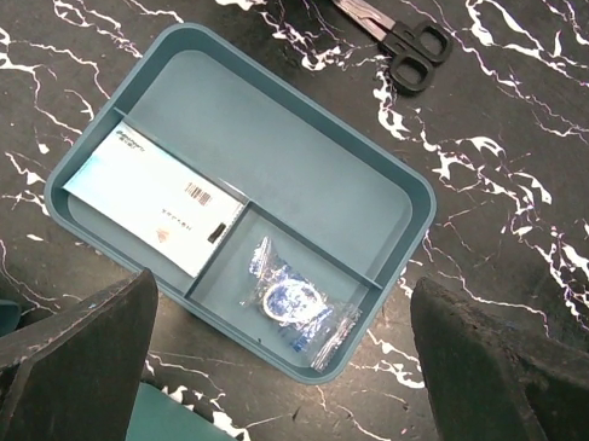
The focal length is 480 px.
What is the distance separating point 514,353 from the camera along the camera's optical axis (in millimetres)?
86

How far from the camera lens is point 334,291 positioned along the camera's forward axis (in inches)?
12.87

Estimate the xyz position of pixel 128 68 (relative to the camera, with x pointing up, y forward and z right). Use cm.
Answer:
(10.5, 32.6, -11.5)

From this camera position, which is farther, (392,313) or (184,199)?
(392,313)

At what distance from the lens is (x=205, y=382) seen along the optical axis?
1.012 feet

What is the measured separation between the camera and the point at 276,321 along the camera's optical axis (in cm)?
31.3

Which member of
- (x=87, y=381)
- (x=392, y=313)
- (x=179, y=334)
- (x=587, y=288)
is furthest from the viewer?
(x=587, y=288)

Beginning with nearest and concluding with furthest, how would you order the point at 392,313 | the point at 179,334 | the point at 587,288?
the point at 179,334 → the point at 392,313 → the point at 587,288

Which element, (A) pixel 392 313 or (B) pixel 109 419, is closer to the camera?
(B) pixel 109 419

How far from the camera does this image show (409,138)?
0.351m

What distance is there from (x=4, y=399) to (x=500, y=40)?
40.3cm

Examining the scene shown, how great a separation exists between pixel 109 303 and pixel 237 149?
22.5 centimetres

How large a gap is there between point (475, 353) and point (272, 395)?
0.786ft

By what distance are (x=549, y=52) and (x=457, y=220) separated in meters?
0.161

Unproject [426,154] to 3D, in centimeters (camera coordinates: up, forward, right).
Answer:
(4.9, 35.2, 9.7)

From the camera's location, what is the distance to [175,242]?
305 mm

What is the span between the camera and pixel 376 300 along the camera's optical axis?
30.4 cm

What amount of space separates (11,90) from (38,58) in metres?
0.028

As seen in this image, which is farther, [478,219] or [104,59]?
[478,219]

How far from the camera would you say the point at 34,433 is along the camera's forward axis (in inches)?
3.12

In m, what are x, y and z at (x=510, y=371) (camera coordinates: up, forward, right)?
(-0.026, 0.083, 0.038)

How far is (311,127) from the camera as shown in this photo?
338 mm

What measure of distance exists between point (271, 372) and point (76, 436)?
0.230m
